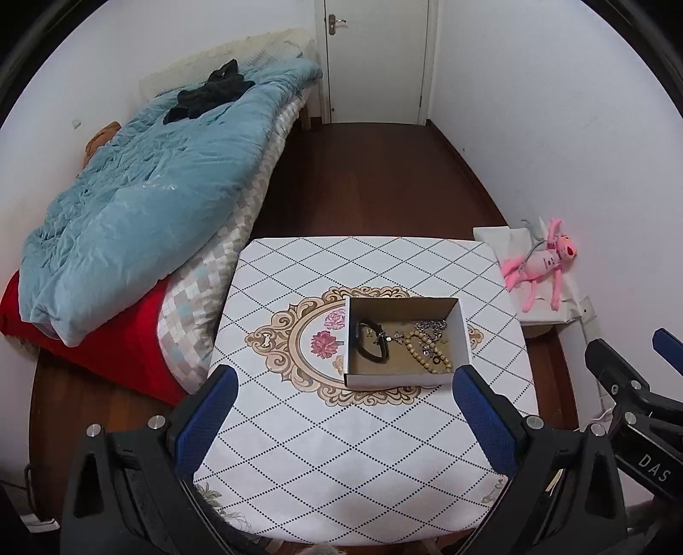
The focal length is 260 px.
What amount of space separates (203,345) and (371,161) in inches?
60.78

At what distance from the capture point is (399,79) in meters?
1.594

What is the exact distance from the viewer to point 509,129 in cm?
90.1

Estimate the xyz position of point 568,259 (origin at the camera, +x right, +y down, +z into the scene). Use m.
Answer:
(0.761, -0.106, 0.640)

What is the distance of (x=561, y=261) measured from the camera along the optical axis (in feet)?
2.242

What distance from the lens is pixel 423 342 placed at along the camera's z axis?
1.358 feet

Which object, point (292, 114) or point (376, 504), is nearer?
point (376, 504)

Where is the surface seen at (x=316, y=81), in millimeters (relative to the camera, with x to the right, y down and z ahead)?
(-197, -1472, 1409)

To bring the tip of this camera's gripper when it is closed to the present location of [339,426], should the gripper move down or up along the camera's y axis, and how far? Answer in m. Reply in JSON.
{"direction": "down", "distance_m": 0.162}

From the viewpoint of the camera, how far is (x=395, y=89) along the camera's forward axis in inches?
66.01

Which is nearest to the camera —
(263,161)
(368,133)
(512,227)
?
(263,161)

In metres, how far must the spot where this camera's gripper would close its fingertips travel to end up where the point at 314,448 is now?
0.278

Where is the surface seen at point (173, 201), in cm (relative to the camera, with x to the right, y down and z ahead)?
(-34.6, -18.1, 42.6)

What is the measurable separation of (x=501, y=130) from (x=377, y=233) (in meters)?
0.874

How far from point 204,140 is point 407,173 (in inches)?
49.67

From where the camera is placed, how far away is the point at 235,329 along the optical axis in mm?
433

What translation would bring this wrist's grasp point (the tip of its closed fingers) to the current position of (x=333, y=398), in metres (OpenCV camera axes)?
(-0.016, 0.127, 0.239)

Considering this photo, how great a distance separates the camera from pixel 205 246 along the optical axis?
518 millimetres

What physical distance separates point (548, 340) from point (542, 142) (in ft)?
2.661

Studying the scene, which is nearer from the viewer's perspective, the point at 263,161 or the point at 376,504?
the point at 376,504

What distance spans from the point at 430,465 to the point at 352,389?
169mm

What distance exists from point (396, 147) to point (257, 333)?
1781mm

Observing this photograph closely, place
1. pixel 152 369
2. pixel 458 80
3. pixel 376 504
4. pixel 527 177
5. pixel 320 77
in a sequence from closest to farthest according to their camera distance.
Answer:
pixel 376 504, pixel 152 369, pixel 527 177, pixel 458 80, pixel 320 77

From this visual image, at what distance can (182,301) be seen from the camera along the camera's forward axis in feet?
1.417

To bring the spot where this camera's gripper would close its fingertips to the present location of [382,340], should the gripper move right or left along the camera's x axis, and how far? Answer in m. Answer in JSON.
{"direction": "right", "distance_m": 0.061}

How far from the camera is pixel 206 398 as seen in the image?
0.080 metres

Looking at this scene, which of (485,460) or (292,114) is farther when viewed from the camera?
(292,114)
